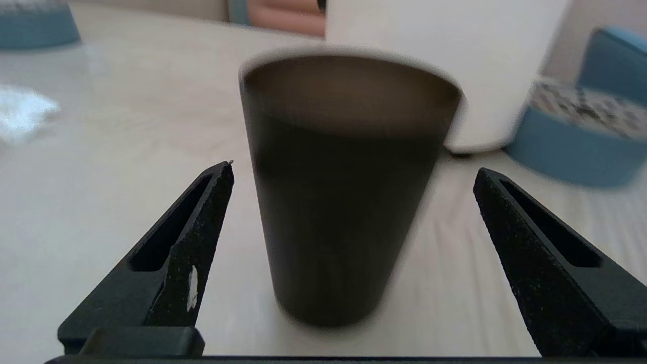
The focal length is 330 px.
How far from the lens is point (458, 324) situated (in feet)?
0.591

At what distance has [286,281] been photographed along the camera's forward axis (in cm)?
16.0

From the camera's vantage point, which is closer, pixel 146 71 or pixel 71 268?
pixel 71 268

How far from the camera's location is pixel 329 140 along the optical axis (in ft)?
0.330

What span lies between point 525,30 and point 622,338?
0.273 m

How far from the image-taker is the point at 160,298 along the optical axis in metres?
0.072

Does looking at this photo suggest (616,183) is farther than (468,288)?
Yes

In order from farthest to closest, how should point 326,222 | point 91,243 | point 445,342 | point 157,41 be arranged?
point 157,41 > point 91,243 > point 445,342 > point 326,222

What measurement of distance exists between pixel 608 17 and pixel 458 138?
4.082 feet

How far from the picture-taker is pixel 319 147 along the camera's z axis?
10.3cm

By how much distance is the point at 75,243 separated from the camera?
8.49 inches

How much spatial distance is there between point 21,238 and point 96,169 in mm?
86

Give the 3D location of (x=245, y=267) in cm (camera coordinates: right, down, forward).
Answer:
(-4.9, 5.1, 20.7)

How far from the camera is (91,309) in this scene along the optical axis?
0.067 meters

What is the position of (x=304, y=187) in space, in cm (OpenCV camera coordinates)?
(-0.7, 0.1, 11.6)

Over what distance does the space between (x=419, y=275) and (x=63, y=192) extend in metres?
0.275

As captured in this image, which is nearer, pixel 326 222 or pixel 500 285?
pixel 326 222

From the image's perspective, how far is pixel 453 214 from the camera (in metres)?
0.259

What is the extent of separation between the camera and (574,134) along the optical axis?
0.282 meters

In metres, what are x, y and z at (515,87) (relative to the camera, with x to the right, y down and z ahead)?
(0.169, -0.087, 0.292)

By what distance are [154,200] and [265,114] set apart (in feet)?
0.626

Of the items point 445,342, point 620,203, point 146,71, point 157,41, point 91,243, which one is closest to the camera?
point 445,342
